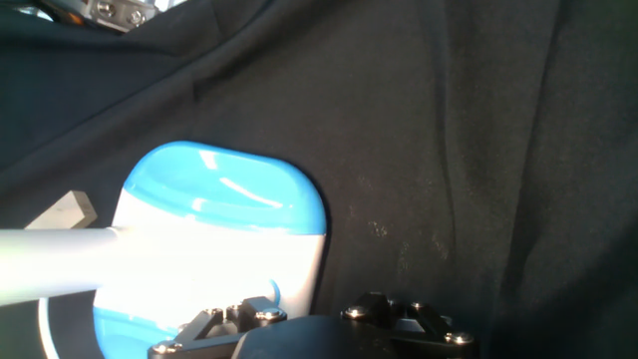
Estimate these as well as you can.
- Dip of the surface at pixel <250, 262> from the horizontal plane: 4°
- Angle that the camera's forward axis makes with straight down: 17°
